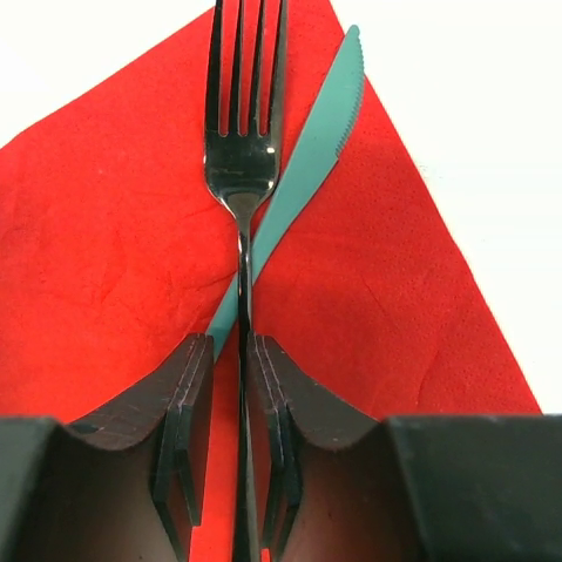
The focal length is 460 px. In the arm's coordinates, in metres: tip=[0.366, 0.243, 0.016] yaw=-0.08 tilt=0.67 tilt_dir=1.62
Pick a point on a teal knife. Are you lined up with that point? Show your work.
Teal knife: at (332, 116)
Going straight down, the gripper lands at: (223, 331)
Gap right in the picture: about 0.034 m
Gap up in the picture: about 0.069 m
Picture right, in the arm's axes = (cos(yaw), sin(yaw)) = (cos(-0.08), sin(-0.08)) = (0.997, -0.080)
Picture up, in the arm's axes = (-sin(yaw), cos(yaw)) = (0.080, 0.997)
Move = gap right * picture right + gap up * picture up = 0.034 * (0.997, -0.080) + 0.069 * (0.080, 0.997) = (0.039, 0.066) m
Target = tip + move = (0.366, 0.243) + (0.039, 0.066) = (0.405, 0.309) m
Distance to move = sqrt(0.039^2 + 0.066^2) = 0.077 m
Lined up (within 0.02 m)? 0.077 >= 0.02, so no
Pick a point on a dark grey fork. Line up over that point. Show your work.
Dark grey fork: at (241, 161)
Going straight down, the gripper lands at: (223, 331)
Gap right in the picture: about 0.007 m
Gap up in the picture: about 0.056 m
Picture right, in the arm's axes = (cos(yaw), sin(yaw)) = (cos(-0.08), sin(-0.08)) = (0.997, -0.080)
Picture up, in the arm's axes = (-sin(yaw), cos(yaw)) = (0.080, 0.997)
Move = gap right * picture right + gap up * picture up = 0.007 * (0.997, -0.080) + 0.056 * (0.080, 0.997) = (0.011, 0.055) m
Target = tip + move = (0.366, 0.243) + (0.011, 0.055) = (0.377, 0.298) m
Distance to move = sqrt(0.011^2 + 0.055^2) = 0.056 m
Lined up before moving (within 0.02 m)? 0.056 >= 0.02, so no
